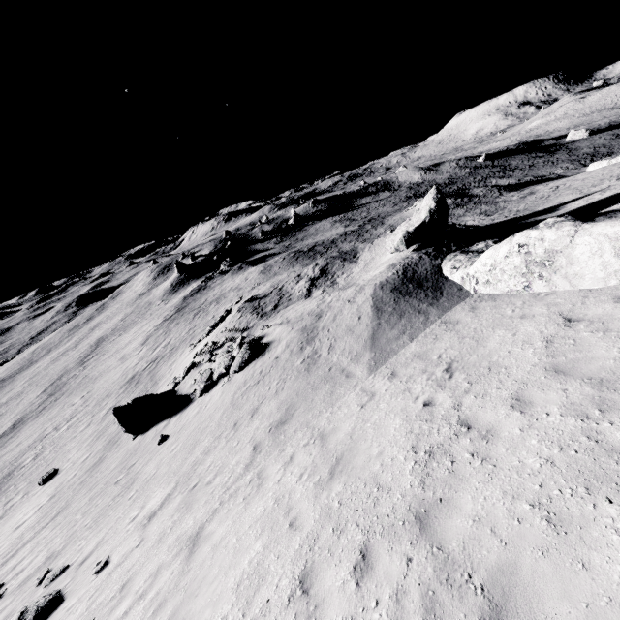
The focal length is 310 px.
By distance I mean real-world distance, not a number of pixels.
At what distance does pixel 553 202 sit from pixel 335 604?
100 ft

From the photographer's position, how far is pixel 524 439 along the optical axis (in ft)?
17.3

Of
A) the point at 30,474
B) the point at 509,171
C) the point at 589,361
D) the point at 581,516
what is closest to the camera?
the point at 581,516

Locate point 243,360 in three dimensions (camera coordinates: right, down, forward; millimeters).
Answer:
(-3673, 2815, 17156)

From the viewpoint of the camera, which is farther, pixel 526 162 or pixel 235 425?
pixel 526 162

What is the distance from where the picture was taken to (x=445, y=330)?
1093 cm

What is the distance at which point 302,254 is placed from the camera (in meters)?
50.3

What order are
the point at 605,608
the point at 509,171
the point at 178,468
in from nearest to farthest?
the point at 605,608 < the point at 178,468 < the point at 509,171

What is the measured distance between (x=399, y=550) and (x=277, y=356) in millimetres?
11685

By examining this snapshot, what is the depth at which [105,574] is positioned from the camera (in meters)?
8.91

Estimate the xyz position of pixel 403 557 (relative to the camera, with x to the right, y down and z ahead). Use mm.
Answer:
(1386, 3671, 4598)

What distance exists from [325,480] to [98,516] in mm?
11914

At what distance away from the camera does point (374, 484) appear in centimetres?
626

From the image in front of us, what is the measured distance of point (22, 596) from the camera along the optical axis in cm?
1073

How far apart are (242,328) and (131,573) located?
649 inches

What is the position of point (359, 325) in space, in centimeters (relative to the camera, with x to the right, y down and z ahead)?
(222, 67, 1381)

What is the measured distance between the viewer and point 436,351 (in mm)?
9961

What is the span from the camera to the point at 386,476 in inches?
248

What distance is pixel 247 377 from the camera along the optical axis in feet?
52.1

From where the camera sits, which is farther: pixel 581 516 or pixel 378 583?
pixel 378 583

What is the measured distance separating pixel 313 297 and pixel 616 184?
21.6 meters

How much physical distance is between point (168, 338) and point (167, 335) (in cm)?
190

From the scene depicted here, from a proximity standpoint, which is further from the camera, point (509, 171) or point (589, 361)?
point (509, 171)
